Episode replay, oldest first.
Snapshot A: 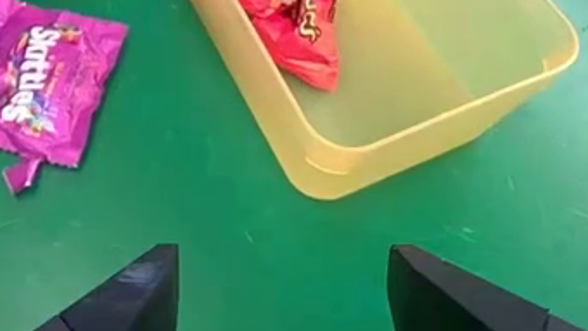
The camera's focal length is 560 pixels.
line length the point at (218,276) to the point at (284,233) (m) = 0.035
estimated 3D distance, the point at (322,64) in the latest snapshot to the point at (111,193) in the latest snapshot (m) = 0.120
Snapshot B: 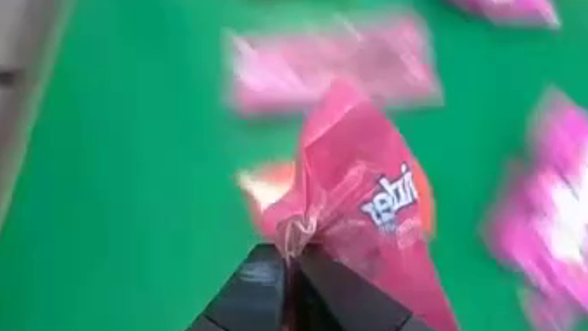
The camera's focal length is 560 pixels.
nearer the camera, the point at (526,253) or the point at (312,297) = point at (312,297)
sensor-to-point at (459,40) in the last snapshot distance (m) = 0.324
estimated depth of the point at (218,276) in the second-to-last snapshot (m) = 0.239
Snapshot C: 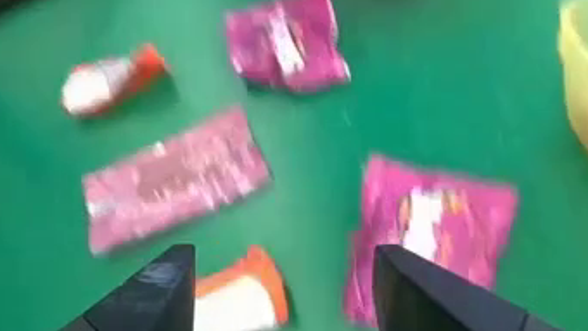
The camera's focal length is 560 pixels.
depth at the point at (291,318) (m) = 0.268
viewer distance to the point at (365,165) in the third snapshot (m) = 0.303
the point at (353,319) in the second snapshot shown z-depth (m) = 0.075
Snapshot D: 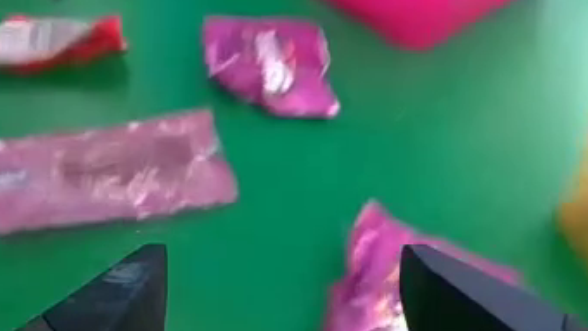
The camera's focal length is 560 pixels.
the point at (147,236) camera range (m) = 0.242
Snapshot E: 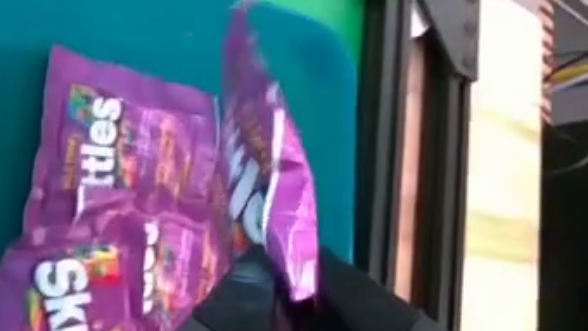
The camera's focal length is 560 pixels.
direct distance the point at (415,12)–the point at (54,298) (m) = 0.242
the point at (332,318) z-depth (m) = 0.081
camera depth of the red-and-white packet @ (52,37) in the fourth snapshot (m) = 0.304
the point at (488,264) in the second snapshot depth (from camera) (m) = 0.249
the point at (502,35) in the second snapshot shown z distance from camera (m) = 0.320
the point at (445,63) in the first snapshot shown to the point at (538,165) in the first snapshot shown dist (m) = 0.070
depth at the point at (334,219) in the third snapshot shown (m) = 0.291
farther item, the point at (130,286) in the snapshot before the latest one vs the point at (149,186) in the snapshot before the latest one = point at (149,186) in the snapshot before the latest one
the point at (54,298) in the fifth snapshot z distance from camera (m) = 0.165
